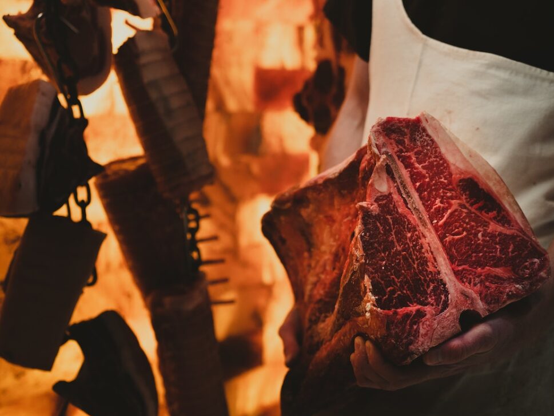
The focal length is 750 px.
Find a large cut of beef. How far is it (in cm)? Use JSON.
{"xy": [397, 253], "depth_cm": 66.5}
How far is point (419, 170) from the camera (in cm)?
70.1
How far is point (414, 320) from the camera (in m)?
0.645
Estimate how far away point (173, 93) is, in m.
0.921
